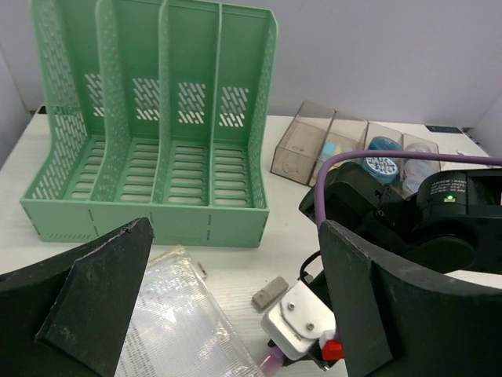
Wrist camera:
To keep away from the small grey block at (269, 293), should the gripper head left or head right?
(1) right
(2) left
2
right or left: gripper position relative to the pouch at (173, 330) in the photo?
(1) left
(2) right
2
